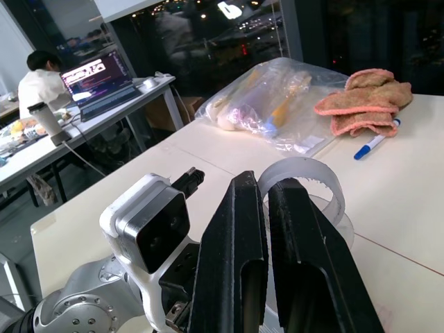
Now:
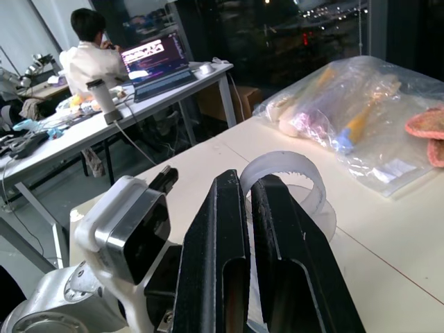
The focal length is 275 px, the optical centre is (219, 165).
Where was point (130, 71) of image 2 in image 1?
[72, 92]
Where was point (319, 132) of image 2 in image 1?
[250, 123]
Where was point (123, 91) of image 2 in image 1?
[67, 113]
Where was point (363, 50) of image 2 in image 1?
[284, 53]
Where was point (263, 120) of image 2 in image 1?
[204, 120]
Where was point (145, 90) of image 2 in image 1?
[91, 109]
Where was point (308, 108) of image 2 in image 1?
[239, 104]
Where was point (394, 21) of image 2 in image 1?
[304, 28]
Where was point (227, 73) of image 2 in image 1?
[170, 85]
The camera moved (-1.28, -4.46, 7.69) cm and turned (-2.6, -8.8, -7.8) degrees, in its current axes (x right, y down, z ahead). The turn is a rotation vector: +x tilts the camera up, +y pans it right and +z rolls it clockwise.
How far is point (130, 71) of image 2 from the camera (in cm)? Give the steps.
Match in image 1: (72, 92)
Lens distortion: small
Without the rotation = (72, 92) rotated by (2.6, 8.8, 7.8) degrees = (132, 68)
Parallax in y = 68 - 71 = -3 px, too small to triangulate
Depth by eye ≈ 158.6 cm
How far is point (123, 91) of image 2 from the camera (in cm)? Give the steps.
Match in image 1: (67, 113)
Lens distortion: small
Without the rotation = (67, 113) rotated by (2.6, 8.8, 7.8) degrees = (125, 88)
Parallax in y = 88 - 91 = -3 px, too small to triangulate
Depth by eye ≈ 164.2 cm
